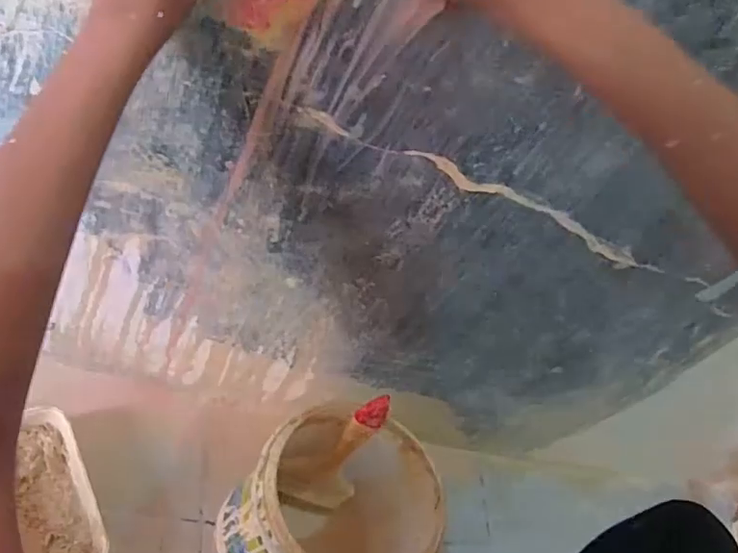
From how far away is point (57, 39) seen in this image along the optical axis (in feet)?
1.077

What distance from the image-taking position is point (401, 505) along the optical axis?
0.578m

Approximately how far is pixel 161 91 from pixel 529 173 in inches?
10.96

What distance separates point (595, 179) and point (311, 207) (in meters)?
0.231

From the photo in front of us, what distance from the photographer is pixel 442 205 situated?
468 millimetres

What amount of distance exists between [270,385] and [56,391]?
0.268 metres

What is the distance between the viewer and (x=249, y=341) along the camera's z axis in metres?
0.598

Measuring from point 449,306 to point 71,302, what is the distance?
372mm

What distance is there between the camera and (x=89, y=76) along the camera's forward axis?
23.8 centimetres

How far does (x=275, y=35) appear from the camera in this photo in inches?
13.78

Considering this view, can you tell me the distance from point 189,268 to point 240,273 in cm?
4.5

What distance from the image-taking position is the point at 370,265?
1.701 ft

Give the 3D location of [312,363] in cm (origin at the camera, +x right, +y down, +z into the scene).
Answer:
(-6.1, 9.4, 63.7)

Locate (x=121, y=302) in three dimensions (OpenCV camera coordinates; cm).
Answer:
(-24.0, 2.3, 54.1)

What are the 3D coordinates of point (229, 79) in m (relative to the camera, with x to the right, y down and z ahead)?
(-0.091, -0.133, 0.372)

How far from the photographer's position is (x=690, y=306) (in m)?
0.580

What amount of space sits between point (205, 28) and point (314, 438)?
0.407m

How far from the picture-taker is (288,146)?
16.45 inches
